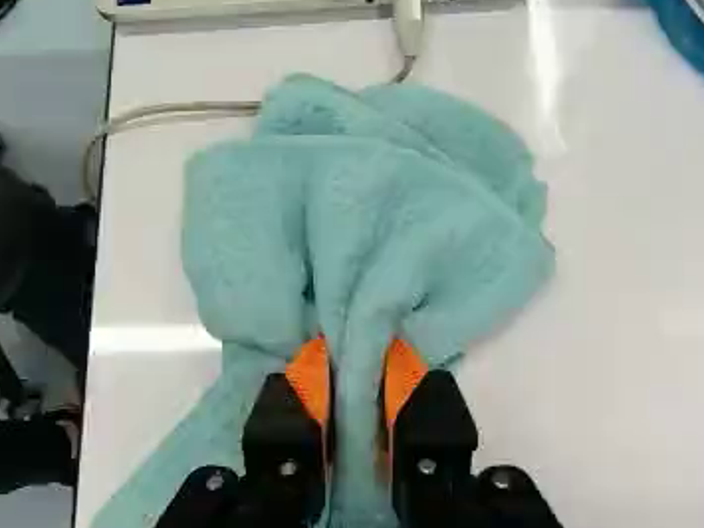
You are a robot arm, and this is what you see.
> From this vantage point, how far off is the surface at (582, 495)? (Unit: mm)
The depth is 195 mm.
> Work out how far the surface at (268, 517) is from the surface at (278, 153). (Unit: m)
Estimated: 0.138 m.
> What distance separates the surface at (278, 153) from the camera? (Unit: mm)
The camera is 199 mm from the surface at (278, 153).
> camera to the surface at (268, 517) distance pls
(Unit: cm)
11.2 cm or so.
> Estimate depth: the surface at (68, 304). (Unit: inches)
Around 22.4 in.
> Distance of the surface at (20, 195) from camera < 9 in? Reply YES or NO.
NO
